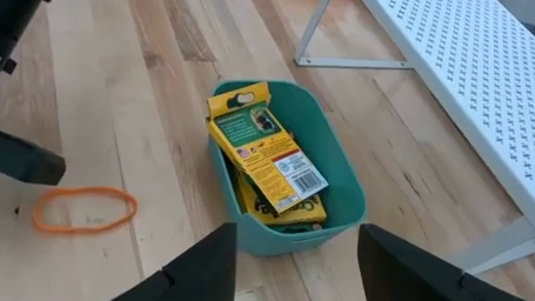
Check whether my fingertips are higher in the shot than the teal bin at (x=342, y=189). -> no
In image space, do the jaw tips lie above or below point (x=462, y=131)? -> below
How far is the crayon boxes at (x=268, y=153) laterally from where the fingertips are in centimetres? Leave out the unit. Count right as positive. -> -0.6
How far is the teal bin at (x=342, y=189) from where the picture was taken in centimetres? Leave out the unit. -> 33.3
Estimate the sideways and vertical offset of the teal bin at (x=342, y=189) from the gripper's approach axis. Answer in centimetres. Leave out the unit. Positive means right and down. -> (5.8, 7.4)
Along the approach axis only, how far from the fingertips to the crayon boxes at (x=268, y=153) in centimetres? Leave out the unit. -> 21.9
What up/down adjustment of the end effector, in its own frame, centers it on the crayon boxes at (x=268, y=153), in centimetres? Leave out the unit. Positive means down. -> 4.3
